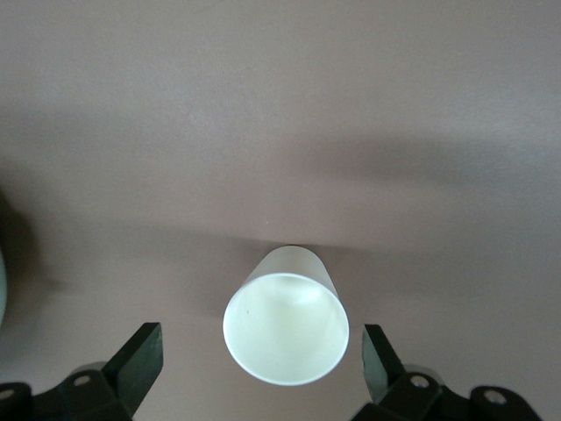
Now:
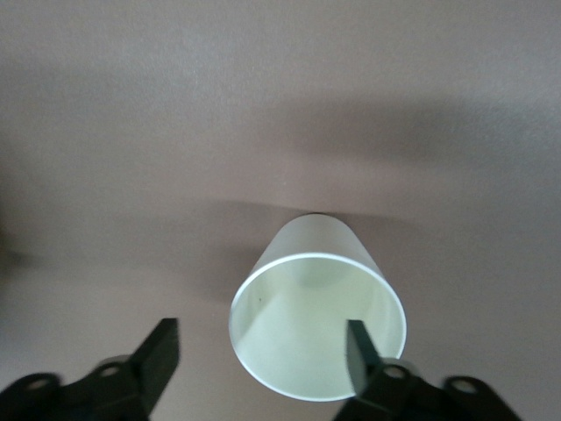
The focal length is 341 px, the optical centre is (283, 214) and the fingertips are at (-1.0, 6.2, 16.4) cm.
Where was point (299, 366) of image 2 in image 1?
[278, 361]
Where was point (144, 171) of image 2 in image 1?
[151, 207]
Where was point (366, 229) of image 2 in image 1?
[331, 258]
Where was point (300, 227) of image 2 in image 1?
[279, 255]
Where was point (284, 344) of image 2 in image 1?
[267, 346]
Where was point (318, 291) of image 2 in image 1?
[292, 307]
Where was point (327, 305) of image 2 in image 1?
[300, 318]
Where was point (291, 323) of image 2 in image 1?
[272, 331]
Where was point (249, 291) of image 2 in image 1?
[239, 304]
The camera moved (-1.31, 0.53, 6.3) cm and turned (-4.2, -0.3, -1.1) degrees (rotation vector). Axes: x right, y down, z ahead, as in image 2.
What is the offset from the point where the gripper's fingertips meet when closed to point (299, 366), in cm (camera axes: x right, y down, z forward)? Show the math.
Match in image 1: (278, 361)
Lens distortion: small
Without the rotation = (278, 361) rotated by (4.2, 0.3, 1.1) degrees = (277, 332)
Parallax in y = 332 - 366 = -34 px
Pixels from centre = 332 - 214 = 118 px
Depth = (focal length · move down - pixels from centre · move ahead) / parallax = (341 · 0.53 - 118 · 6.3) / (-34) = (180.73 - 743.4) / (-34) = -562.67 / (-34) = 16.5 cm
Right of the camera = (x - centre x) · depth / focal length = (299 - 283) · 16.5 / 341 = 0.8 cm
Down from the camera = (y - centre y) · depth / focal length = (366 - 214) · 16.5 / 341 = 7.4 cm
Offset = (right, down, depth) - fingertips = (0.8, 7.4, 16.5) - (-1.0, 6.2, 16.4) = (1.8, 1.2, 0.1) cm
If I closed now, would that point be between the fingertips? maybe
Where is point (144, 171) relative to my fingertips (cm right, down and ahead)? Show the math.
Match in image 1: (151, 207)
Lens distortion: small
Without the rotation = (151, 207) rotated by (4.2, 0.3, 1.1) degrees = (153, 179)
Parallax in x = 153 - 144 = 9 px, too small to triangulate
Estimated depth ≈ 21.7 cm
Right of the camera = (x - centre x) · depth / focal length = (144 - 283) · 21.7 / 341 = -8.8 cm
Down from the camera = (y - centre y) · depth / focal length = (171 - 214) · 21.7 / 341 = -2.7 cm
Offset = (right, down, depth) - fingertips = (-8.8, -2.7, 21.7) - (-1.0, 6.2, 16.4) = (-7.8, -8.9, 5.3) cm
If I closed now, would that point be between the fingertips? no
